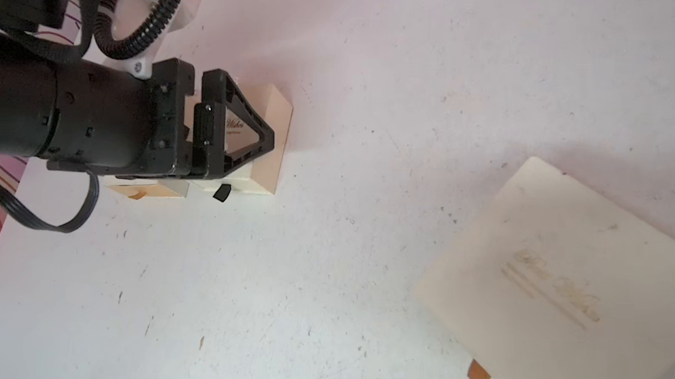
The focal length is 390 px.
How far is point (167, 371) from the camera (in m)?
0.33
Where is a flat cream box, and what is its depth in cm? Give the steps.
Pixel: (575, 290)
Opposite edges: (487, 372), (644, 221)
Span in the image = sqrt((644 - 487)^2 + (372 - 221)^2) = 218 px
Real span ≈ 9.2 cm
Depth = focal length * real span / span in the image = 390 * 9.2 / 218 = 16.5 cm
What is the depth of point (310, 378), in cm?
26.3
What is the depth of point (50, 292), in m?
0.46
